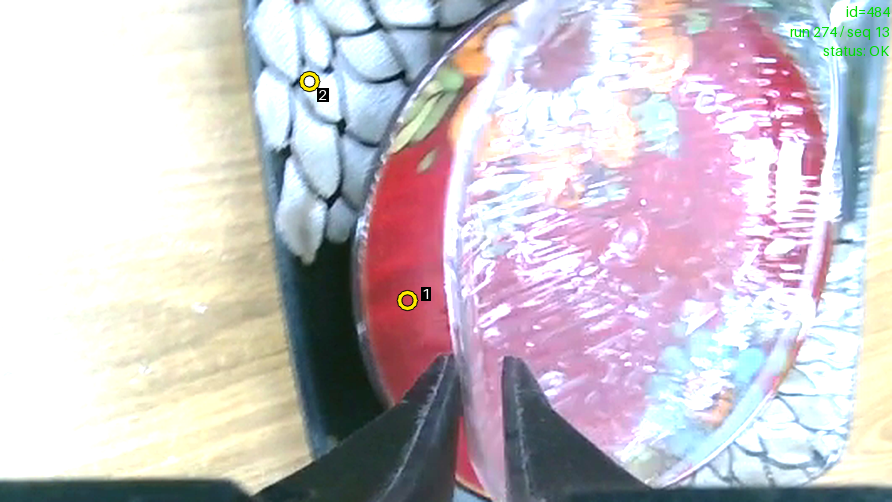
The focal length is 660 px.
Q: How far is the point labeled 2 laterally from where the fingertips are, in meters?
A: 0.038 meters to the left.
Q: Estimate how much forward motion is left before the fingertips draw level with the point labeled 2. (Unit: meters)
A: 0.048 meters.
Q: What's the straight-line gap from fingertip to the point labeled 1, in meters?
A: 0.028 meters.
